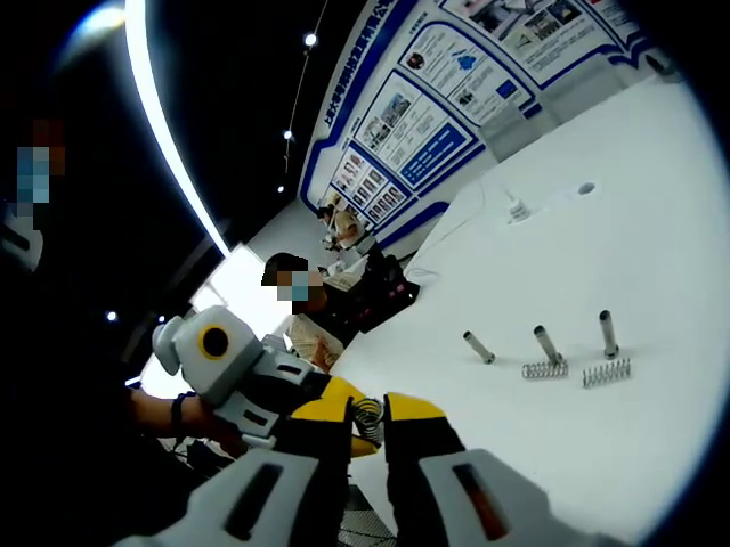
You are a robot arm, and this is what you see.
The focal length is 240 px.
In terms of distance to the camera, between the point at (462,390) and the point at (218,251) the larger belongs to the point at (218,251).
Going straight from the point at (261,320) to the point at (256,372) covers 4.43 m.
In camera coordinates, the point at (275,230) has a depth of 4.55 m.
From the viewpoint, the point at (347,188) is farther than the point at (256,372) by approximately 3.37 m.
The 3D distance between the point at (241,262) and the point at (275,230) comes to 0.96 m.
